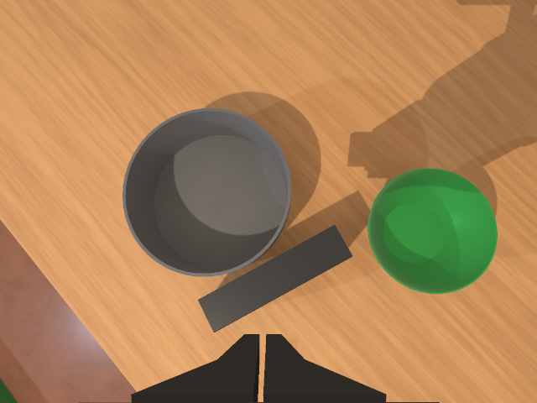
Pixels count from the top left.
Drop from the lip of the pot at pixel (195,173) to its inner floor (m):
0.051
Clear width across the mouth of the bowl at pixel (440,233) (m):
0.088
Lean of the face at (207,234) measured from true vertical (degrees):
90
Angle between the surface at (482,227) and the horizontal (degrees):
70
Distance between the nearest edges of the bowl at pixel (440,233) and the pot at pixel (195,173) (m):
0.058
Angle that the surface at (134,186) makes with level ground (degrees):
89
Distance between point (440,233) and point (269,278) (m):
0.148
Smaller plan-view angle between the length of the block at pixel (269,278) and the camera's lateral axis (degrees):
28
